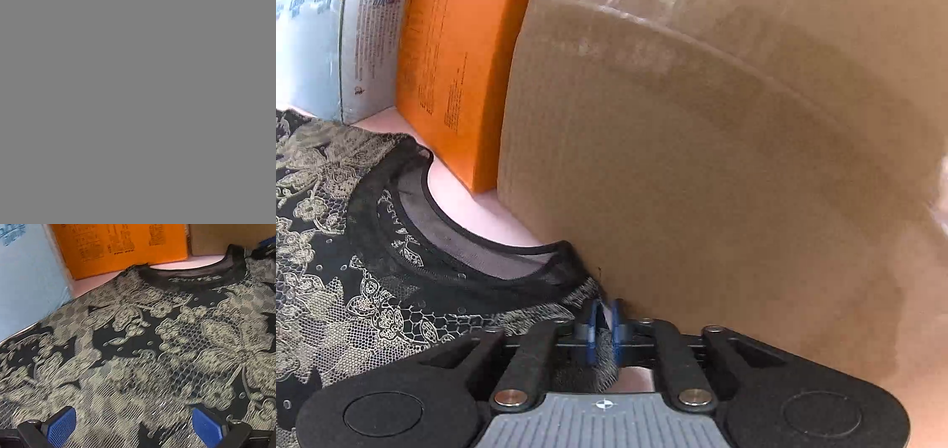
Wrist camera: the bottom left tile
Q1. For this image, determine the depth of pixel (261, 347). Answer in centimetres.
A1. Approximately 21.3 cm.

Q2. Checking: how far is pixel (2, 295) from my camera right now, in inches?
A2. Approximately 9.8 in.

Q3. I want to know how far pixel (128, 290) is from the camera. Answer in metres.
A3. Approximately 0.321 m.

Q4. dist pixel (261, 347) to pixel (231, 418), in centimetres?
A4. Approximately 9.5 cm.

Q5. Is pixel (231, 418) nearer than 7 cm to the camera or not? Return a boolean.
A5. False

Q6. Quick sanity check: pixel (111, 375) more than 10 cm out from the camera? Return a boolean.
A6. True

